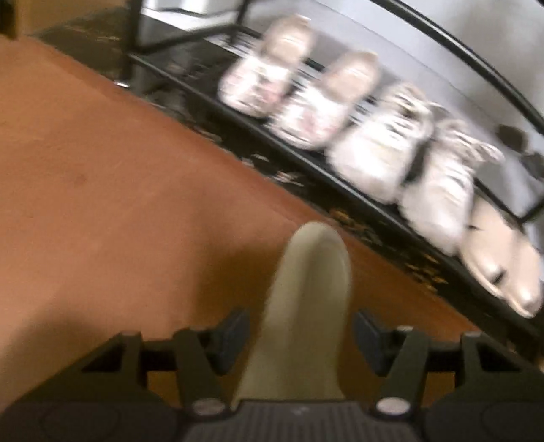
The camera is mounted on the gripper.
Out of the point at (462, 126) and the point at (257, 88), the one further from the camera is the point at (462, 126).
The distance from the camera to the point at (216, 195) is 14 inches.
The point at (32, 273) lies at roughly 9 inches from the camera.
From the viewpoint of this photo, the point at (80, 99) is 15 inches away.
